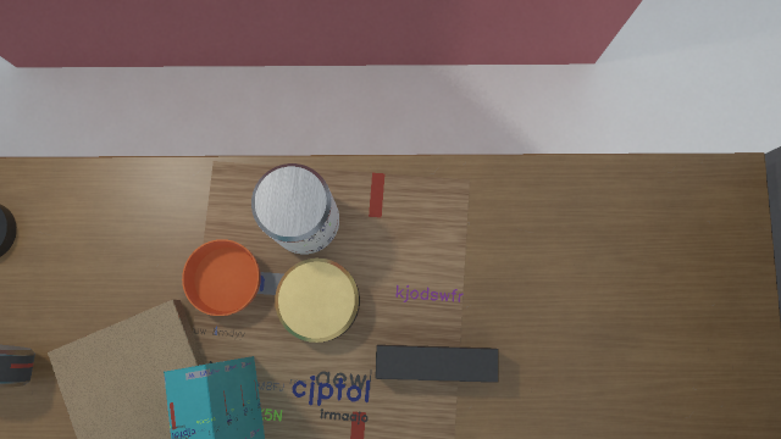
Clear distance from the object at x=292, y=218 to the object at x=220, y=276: 2.7 cm
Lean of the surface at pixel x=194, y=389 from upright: 90°
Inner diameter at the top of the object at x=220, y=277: 7.5 cm
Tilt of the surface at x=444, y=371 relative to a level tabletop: 0°
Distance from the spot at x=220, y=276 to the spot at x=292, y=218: 14.5 cm
